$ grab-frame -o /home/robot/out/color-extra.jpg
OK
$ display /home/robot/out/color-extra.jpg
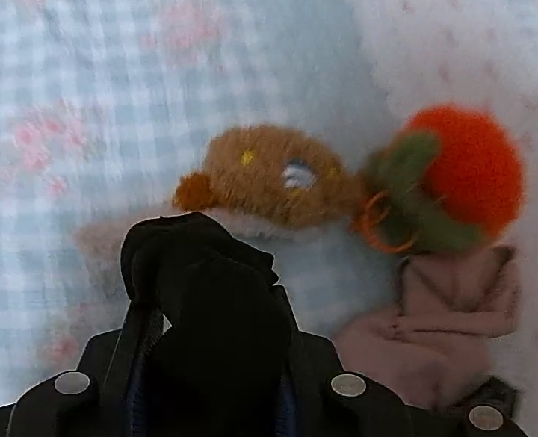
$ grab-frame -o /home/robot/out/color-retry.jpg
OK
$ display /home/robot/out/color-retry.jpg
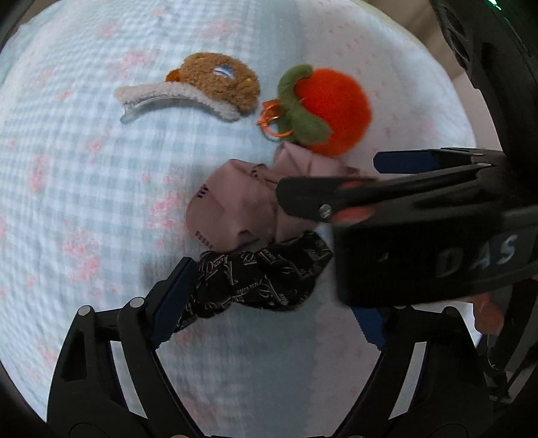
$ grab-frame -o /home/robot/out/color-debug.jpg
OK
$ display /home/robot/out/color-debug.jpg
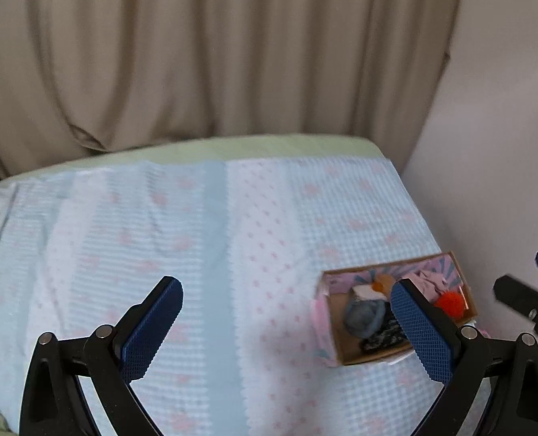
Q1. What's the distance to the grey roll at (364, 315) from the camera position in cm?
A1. 41.3 cm

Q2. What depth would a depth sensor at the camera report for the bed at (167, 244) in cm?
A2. 57.3 cm

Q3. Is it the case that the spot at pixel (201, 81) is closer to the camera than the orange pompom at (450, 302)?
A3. no

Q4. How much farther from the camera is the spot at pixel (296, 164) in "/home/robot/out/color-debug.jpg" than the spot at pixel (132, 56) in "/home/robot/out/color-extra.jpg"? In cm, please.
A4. 51.1 cm

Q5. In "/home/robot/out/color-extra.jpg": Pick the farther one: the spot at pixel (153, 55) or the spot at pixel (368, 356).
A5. the spot at pixel (153, 55)

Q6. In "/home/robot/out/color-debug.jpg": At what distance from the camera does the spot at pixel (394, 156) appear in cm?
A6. 93.1 cm

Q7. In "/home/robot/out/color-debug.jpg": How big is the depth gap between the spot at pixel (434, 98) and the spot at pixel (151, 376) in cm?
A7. 31.5 cm

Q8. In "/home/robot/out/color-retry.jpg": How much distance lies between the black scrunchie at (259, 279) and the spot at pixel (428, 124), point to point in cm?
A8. 35.2 cm

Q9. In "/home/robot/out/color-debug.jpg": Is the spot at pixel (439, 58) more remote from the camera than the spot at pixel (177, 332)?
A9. yes

